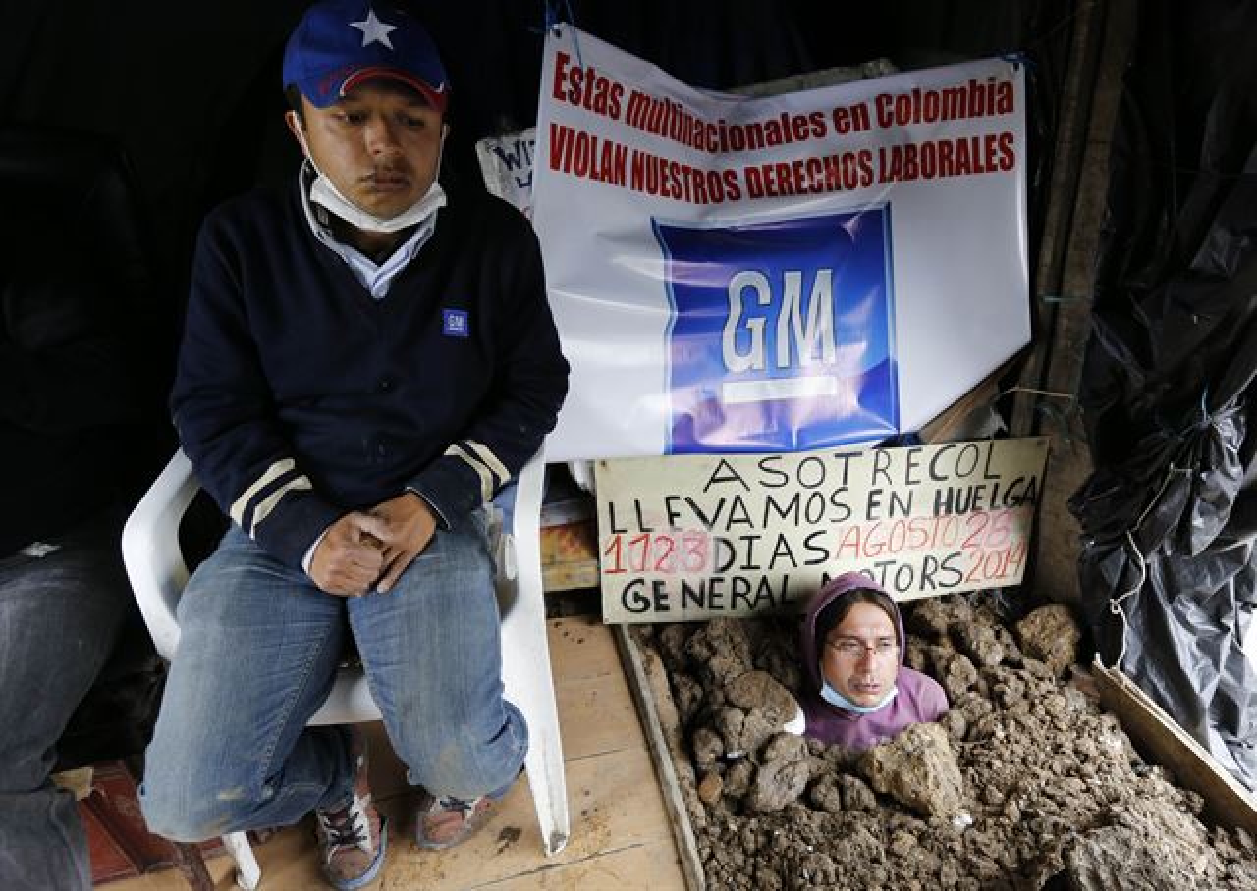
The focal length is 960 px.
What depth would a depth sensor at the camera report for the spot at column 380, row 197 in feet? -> 3.7 feet
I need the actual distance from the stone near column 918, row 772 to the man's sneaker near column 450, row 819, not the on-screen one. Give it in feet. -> 2.3 feet
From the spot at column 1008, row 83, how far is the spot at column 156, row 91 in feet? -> 4.7 feet
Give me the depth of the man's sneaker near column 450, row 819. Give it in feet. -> 4.5 feet
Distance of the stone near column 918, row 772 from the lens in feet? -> 4.7 feet
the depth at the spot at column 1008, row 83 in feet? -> 5.4 feet
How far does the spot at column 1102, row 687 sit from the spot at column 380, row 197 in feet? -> 4.7 feet
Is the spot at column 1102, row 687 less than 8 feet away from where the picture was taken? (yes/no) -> yes
